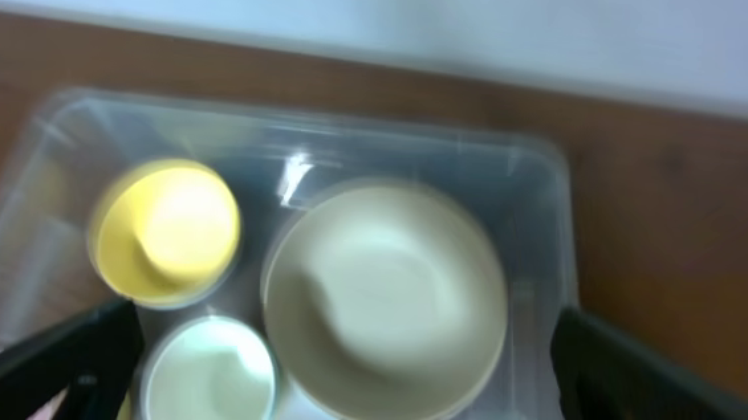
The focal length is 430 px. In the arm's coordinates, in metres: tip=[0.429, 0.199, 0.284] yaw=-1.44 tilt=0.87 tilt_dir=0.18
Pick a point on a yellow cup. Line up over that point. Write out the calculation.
Yellow cup: at (165, 223)
Spot straight below the gripper: (358, 368)
Offset right in the image ≈ -0.170 m
Offset up in the image ≈ 0.117 m
Image right, in the arm's axes = (cos(yaw), sin(yaw)) = (cos(-1.44), sin(-1.44)) = (0.130, -0.991)
Image up, in the arm's axes = (-sin(yaw), cos(yaw)) = (0.991, 0.130)
Move = offset right × image right + offset up × image up = -0.170 × (0.130, -0.991) + 0.117 × (0.991, 0.130) = (0.094, 0.184) m
Goal = tip + move = (0.429, 0.199) + (0.094, 0.184) = (0.523, 0.383) m
Distance to move = √(0.094² + 0.184²) = 0.207 m
Lined up before the move (within 0.02 m)? 0.207 ≥ 0.02, so no
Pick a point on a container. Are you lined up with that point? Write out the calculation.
Container: at (23, 281)
Spot straight below the gripper: (358, 368)
Offset right in the image ≈ -0.238 m
Offset up in the image ≈ 0.054 m
Image right, in the arm's axes = (cos(yaw), sin(yaw)) = (cos(-1.44), sin(-1.44)) = (0.130, -0.991)
Image up, in the arm's axes = (-sin(yaw), cos(yaw)) = (0.991, 0.130)
Move = offset right × image right + offset up × image up = -0.238 × (0.130, -0.991) + 0.054 × (0.991, 0.130) = (0.023, 0.243) m
Goal = tip + move = (0.429, 0.199) + (0.023, 0.243) = (0.452, 0.442) m
Distance to move = √(0.023² + 0.243²) = 0.244 m
Lined up (within 0.02 m)? 0.244 ≥ 0.02, so no
